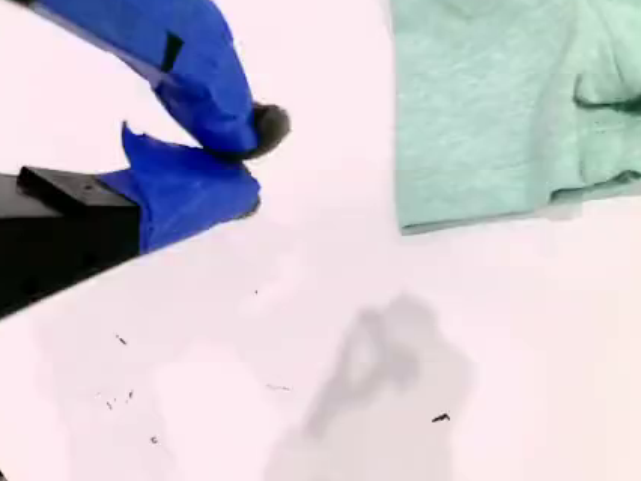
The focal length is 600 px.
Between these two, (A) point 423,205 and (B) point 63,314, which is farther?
(B) point 63,314

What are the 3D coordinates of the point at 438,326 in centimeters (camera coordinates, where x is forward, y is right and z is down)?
(16.8, 3.2, 2.4)

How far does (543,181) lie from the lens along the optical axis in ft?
0.500

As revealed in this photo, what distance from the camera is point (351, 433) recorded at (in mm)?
178

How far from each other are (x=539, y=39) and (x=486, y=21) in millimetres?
15

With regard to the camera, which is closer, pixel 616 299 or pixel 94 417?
pixel 616 299

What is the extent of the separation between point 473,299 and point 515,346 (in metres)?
0.016

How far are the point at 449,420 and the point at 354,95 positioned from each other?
98 mm

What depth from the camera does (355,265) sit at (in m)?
0.180

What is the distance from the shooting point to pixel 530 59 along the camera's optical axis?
155mm

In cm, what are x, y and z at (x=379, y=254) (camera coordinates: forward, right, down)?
(17.7, 1.7, 0.4)

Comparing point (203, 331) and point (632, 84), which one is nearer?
point (632, 84)

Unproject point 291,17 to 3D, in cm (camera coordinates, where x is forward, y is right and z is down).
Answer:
(19.1, -1.0, -7.3)

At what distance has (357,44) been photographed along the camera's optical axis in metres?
0.180

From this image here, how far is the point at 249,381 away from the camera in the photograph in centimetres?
19.5

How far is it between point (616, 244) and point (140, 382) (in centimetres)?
16.1

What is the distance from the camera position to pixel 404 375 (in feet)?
0.564

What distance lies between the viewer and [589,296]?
0.151 metres

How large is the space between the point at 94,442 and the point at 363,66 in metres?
0.169

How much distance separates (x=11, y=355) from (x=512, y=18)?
0.757 feet

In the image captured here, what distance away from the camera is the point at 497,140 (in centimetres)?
16.0
